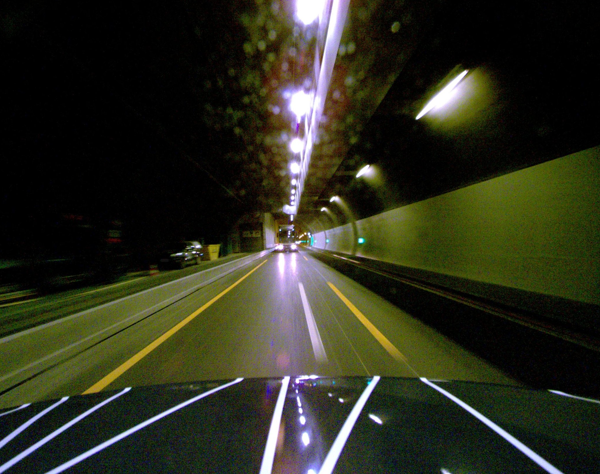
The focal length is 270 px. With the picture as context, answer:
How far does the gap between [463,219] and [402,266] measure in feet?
16.0

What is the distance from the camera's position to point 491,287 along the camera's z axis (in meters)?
7.79

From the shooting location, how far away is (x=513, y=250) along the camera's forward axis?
7.36 m

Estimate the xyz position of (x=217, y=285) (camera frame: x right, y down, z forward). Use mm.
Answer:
(-3332, 1940, 10319)

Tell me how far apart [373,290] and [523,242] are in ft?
13.2

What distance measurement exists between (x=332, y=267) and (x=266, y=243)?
2970 cm

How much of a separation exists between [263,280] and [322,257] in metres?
13.6

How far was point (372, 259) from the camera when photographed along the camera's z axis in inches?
740

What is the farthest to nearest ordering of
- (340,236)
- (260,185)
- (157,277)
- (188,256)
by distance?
(340,236), (260,185), (188,256), (157,277)

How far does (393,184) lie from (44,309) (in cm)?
1398

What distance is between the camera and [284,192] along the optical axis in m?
33.5

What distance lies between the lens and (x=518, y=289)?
6.92 meters

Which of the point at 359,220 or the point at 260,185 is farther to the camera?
the point at 260,185

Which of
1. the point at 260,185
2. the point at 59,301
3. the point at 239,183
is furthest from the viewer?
the point at 260,185

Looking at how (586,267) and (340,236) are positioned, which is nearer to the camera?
(586,267)

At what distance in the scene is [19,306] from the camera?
289 inches

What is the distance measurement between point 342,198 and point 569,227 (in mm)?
16941

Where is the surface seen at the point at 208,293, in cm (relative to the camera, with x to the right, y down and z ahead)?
(-311, 191, 871)

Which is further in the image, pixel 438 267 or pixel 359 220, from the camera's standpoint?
pixel 359 220

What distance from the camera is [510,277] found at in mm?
7246

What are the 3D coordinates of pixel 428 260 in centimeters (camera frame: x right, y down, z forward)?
(538, 99, 1146)

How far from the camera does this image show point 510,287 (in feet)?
23.5

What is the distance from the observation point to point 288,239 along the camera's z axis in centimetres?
3868
